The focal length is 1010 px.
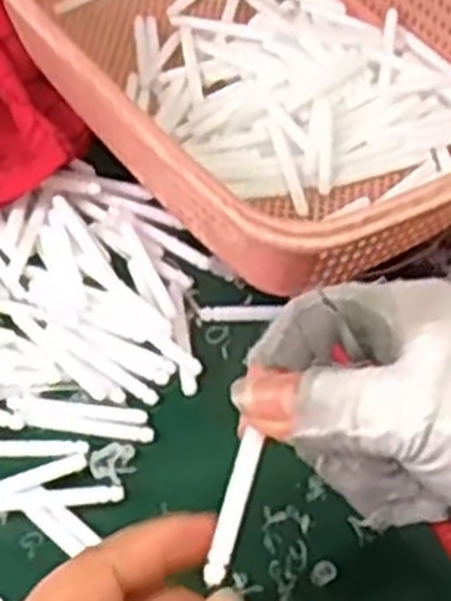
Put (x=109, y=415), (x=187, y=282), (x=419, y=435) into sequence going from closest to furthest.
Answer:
(x=419, y=435) → (x=109, y=415) → (x=187, y=282)

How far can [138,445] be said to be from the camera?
41.9 centimetres

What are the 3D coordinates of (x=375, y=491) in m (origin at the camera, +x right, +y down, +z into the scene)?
(0.050, 0.063, 0.328)

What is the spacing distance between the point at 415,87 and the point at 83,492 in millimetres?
277

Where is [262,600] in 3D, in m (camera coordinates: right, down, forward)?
(0.014, 0.116, 0.381)

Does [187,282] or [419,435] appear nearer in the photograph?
[419,435]

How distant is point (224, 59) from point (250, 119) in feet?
0.14

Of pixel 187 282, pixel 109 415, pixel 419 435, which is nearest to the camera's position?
pixel 419 435

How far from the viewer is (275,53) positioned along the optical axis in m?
0.54

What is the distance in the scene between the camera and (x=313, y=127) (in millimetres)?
515

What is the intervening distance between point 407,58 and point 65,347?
0.25 m

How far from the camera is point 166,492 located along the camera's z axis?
15.92 inches

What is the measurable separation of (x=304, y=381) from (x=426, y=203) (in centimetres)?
13.5

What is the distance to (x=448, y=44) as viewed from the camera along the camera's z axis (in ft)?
1.79

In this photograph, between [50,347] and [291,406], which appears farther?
[50,347]

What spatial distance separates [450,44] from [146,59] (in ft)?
0.53

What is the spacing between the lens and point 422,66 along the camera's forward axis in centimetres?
54.6

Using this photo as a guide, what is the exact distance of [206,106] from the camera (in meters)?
0.52

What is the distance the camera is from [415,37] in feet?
1.83

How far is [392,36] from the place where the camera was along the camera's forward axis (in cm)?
55.1

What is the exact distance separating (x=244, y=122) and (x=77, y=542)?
23.7cm

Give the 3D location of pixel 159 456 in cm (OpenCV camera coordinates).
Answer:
(-2.8, 6.5, 41.7)

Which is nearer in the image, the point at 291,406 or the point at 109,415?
the point at 291,406
